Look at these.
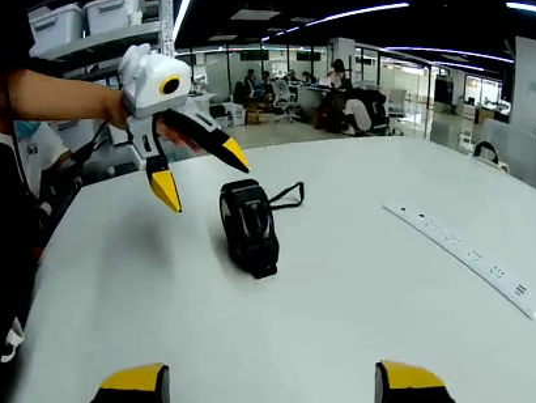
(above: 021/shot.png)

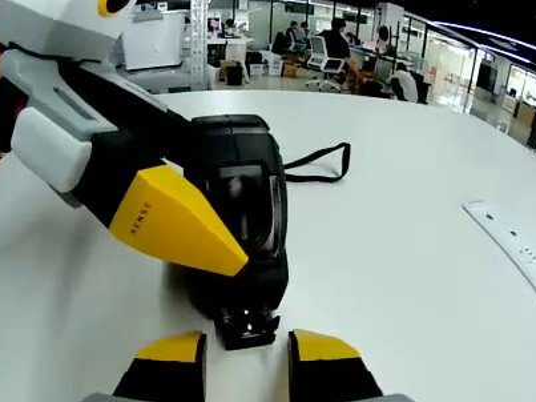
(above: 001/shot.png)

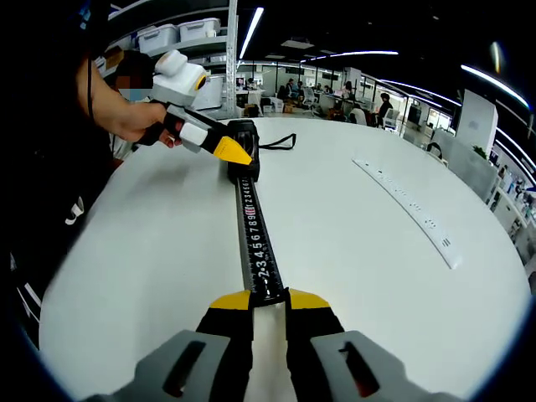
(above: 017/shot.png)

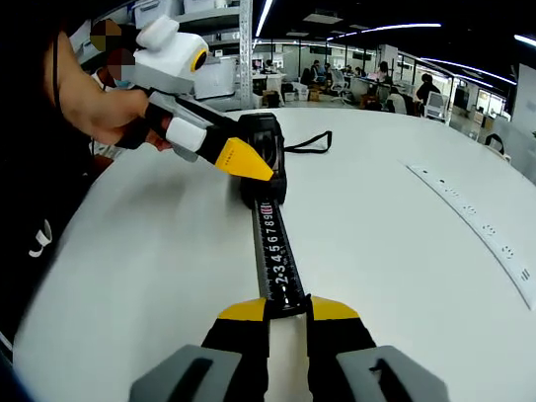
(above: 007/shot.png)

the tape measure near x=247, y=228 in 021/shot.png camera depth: 10.9 inches
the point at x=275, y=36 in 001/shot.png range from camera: 202.2 inches
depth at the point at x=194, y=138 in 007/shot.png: 6.4 inches
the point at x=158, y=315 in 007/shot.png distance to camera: 4.7 inches
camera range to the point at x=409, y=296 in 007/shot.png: 4.6 inches
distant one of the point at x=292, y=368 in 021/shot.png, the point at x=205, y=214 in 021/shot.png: the point at x=205, y=214 in 021/shot.png
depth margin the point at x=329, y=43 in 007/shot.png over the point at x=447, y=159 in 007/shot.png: 167.5 inches
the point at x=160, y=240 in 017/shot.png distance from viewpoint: 6.5 inches
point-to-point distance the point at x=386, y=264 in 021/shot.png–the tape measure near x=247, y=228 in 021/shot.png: 6.5 inches
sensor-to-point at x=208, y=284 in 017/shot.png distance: 5.2 inches
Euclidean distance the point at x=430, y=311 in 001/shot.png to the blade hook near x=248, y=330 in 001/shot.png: 4.3 inches
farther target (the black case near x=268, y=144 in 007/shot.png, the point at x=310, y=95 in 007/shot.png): the point at x=310, y=95 in 007/shot.png
